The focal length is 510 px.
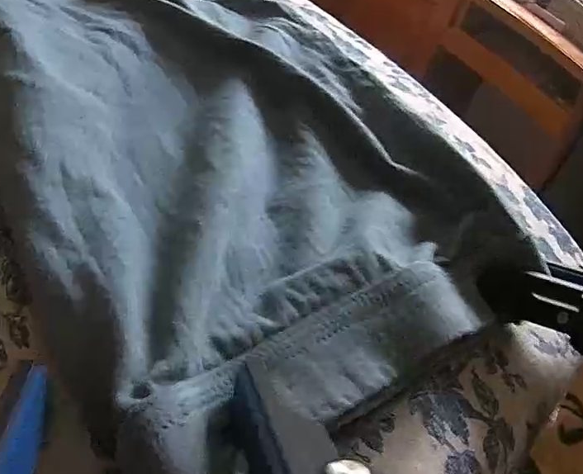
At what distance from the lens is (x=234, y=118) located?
20.0 centimetres

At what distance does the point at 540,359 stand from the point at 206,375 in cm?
15.4

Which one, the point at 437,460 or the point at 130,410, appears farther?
the point at 437,460

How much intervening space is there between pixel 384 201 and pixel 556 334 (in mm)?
106

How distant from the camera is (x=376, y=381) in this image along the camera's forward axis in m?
0.140

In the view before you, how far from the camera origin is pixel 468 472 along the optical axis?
0.145m

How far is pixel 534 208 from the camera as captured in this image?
0.948ft

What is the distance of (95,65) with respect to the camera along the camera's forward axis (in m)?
0.195

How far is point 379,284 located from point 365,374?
32mm

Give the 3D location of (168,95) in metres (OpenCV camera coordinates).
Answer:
(-0.049, -0.059, 0.202)

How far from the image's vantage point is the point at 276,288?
14.9cm

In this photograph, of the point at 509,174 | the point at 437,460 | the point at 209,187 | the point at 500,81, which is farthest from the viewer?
the point at 500,81

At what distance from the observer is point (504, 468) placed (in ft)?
0.506

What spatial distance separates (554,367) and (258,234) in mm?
144

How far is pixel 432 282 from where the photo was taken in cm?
16.7

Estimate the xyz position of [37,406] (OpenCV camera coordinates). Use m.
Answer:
(-0.050, 0.035, 0.091)

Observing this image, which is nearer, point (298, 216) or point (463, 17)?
point (298, 216)

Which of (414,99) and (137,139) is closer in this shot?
(137,139)

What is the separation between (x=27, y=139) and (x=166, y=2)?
0.138 meters

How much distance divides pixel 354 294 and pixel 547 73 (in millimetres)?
1143

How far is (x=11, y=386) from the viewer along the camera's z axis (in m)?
0.090

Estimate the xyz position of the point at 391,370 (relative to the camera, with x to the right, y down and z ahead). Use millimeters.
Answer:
(31, 38, 145)

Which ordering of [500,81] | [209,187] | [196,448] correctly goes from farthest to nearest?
[500,81], [209,187], [196,448]
